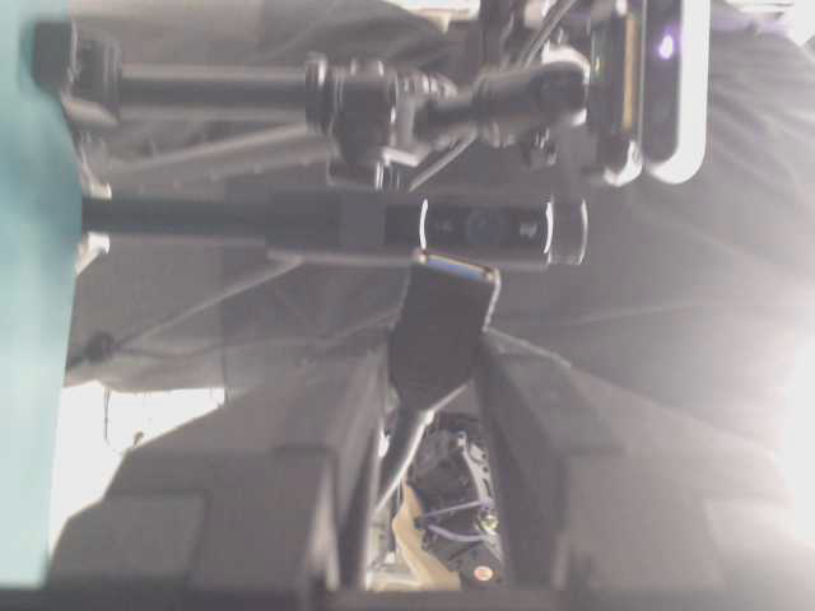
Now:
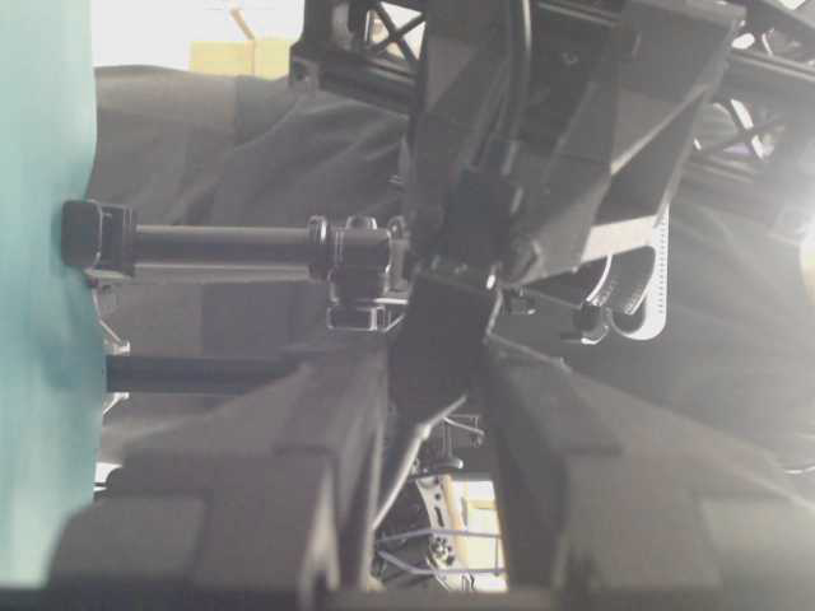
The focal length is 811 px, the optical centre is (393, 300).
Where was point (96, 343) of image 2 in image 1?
[71, 180]
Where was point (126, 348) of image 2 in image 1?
[107, 193]
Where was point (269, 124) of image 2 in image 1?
[299, 37]
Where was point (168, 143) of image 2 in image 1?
[195, 56]
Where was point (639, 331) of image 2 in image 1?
[673, 162]
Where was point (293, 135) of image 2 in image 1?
[323, 47]
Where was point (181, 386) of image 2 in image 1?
[161, 228]
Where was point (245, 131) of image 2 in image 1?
[274, 45]
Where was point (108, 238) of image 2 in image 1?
[88, 70]
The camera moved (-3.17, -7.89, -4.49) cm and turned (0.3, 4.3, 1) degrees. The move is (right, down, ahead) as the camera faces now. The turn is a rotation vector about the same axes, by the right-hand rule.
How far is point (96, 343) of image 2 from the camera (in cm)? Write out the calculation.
Same point in image 1: (71, 180)
Lens distortion: small
Corrected for the turn = (71, 180) rotated by (-0.3, -4.3, -1) degrees = (-4, 187)
Shift in y = 187 - 343 = -156 px
Pixels from centre = 187 - 300 = -113 px
Depth = (focal length × move down - pixels from centre × move ahead) / shift = (811 × (-7.89) - (-113) × (-4.49)) / (-156) = (-6398.79 - 507.37) / (-156) = -6906.16 / (-156) = 44.3 cm
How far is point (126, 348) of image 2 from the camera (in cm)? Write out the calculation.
Same point in image 1: (107, 193)
Lens distortion: small
Corrected for the turn = (107, 193) rotated by (-0.3, -4.3, -1) degrees = (35, 200)
Shift in y = 200 - 348 = -148 px
Pixels from centre = 200 - 300 = -100 px
Depth = (focal length × move down - pixels from centre × move ahead) / shift = (811 × (-7.89) - (-100) × (-4.49)) / (-148) = (-6398.79 - 449) / (-148) = -6847.79 / (-148) = 46.3 cm
